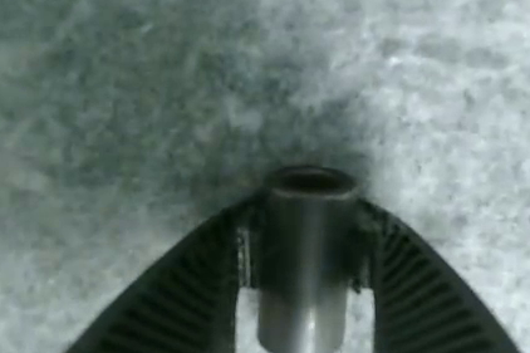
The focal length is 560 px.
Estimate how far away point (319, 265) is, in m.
0.103
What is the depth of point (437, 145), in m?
0.118
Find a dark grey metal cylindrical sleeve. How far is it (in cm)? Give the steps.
Pixel: (310, 201)
Opposite edges: (261, 260), (349, 267)
Size in pixels = √((349 - 261)² + (267 - 260)²) = 88 px
True size ≈ 1.6 cm
Distance = focal length × true size / size in pixels = 560 × 1.6 / 88 = 10.2 cm
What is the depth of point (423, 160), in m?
0.118
